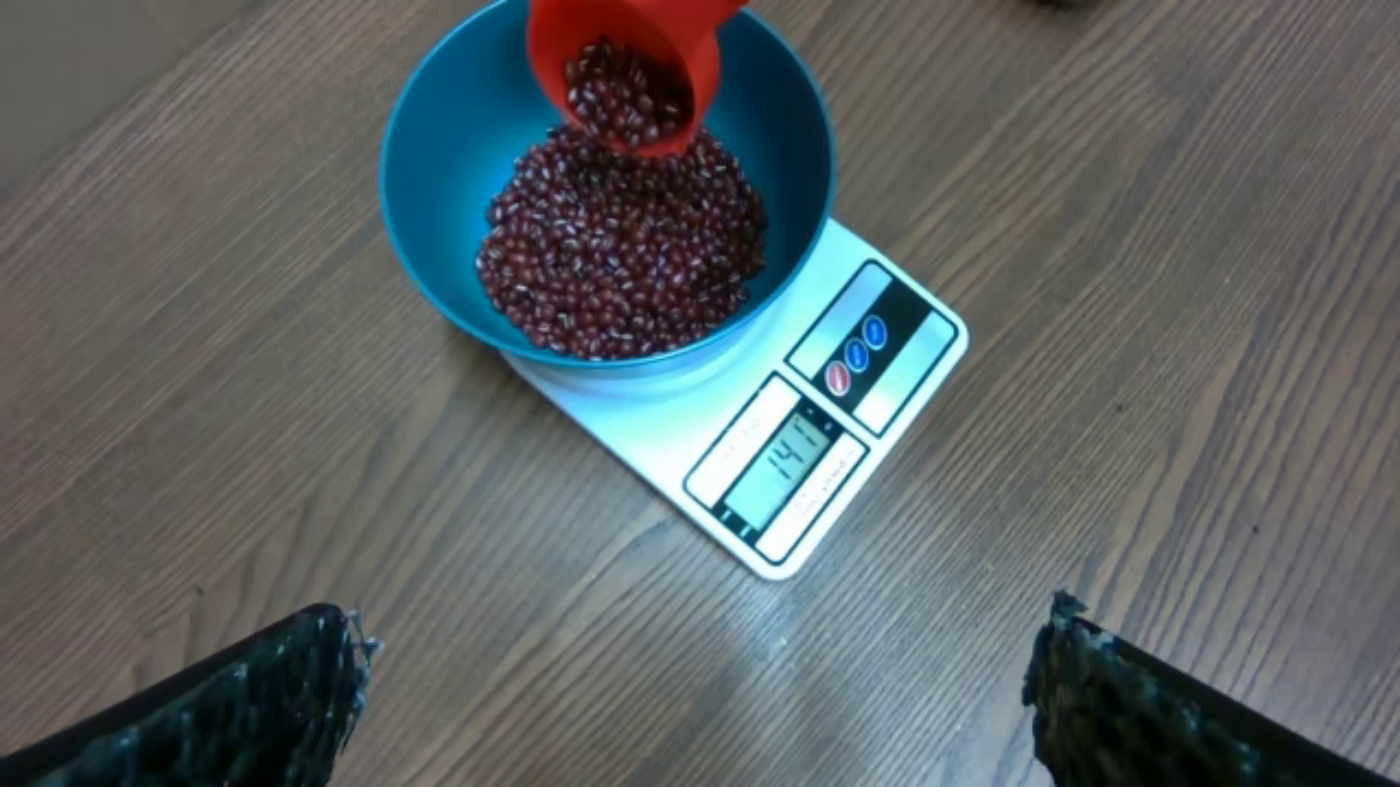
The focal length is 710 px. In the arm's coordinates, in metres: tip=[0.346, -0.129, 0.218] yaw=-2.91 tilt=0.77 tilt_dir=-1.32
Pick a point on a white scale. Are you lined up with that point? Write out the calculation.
White scale: at (760, 423)
Spot straight below the gripper: (710, 632)
Gap right in the image ≈ 0.021 m
Gap up in the image ≈ 0.089 m
Image right, in the arm's axes = (cos(yaw), sin(yaw)) = (cos(-2.91), sin(-2.91)) = (-0.973, -0.230)
Image up, in the arm's axes = (-sin(yaw), cos(yaw)) = (0.230, -0.973)
Move = gap right * image right + gap up * image up = 0.021 * (-0.973, -0.230) + 0.089 * (0.230, -0.973) = (0.000, -0.091) m
Target = tip + move = (0.346, -0.129) + (0.000, -0.091) = (0.346, -0.220) m
Distance to move = sqrt(0.000^2 + (-0.091)^2) = 0.091 m
Lined up (within 0.02 m)? 0.091 >= 0.02, so no
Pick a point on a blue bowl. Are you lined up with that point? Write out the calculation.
Blue bowl: at (473, 112)
Spot straight below the gripper: (710, 632)
Gap right in the image ≈ -0.100 m
Gap up in the image ≈ 0.207 m
Image right, in the arm's axes = (cos(yaw), sin(yaw)) = (cos(-2.91), sin(-2.91)) = (-0.973, -0.230)
Image up, in the arm's axes = (-sin(yaw), cos(yaw)) = (0.230, -0.973)
Move = gap right * image right + gap up * image up = -0.100 * (-0.973, -0.230) + 0.207 * (0.230, -0.973) = (0.145, -0.178) m
Target = tip + move = (0.346, -0.129) + (0.145, -0.178) = (0.491, -0.307) m
Distance to move = sqrt(0.145^2 + (-0.178)^2) = 0.230 m
Lined up (within 0.02 m)? 0.230 >= 0.02, so no
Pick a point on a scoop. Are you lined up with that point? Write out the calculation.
Scoop: at (683, 44)
Spot straight below the gripper: (710, 632)
Gap right in the image ≈ -0.008 m
Gap up in the image ≈ 0.168 m
Image right, in the arm's axes = (cos(yaw), sin(yaw)) = (cos(-2.91), sin(-2.91)) = (-0.973, -0.230)
Image up, in the arm's axes = (-sin(yaw), cos(yaw)) = (0.230, -0.973)
Move = gap right * image right + gap up * image up = -0.008 * (-0.973, -0.230) + 0.168 * (0.230, -0.973) = (0.046, -0.162) m
Target = tip + move = (0.346, -0.129) + (0.046, -0.162) = (0.392, -0.291) m
Distance to move = sqrt(0.046^2 + (-0.162)^2) = 0.168 m
Lined up (within 0.02 m)? 0.168 >= 0.02, so no
